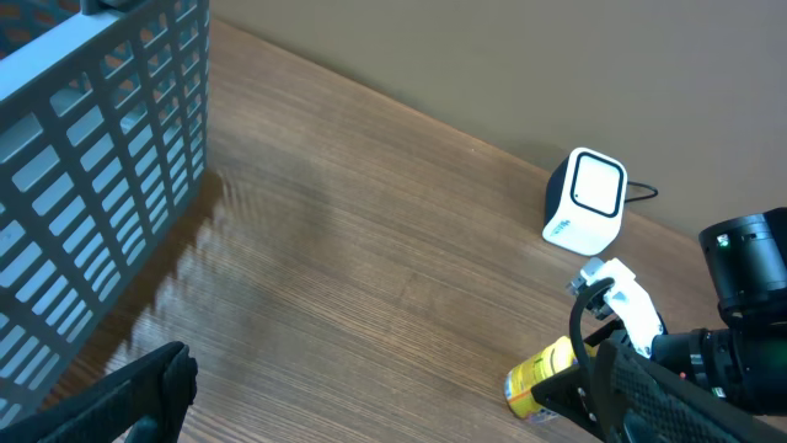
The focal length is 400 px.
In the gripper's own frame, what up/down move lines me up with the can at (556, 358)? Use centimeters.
19.2 centimeters down
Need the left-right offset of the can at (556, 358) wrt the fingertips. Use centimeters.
14.5 centimeters to the right
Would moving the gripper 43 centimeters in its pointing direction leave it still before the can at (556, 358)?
no
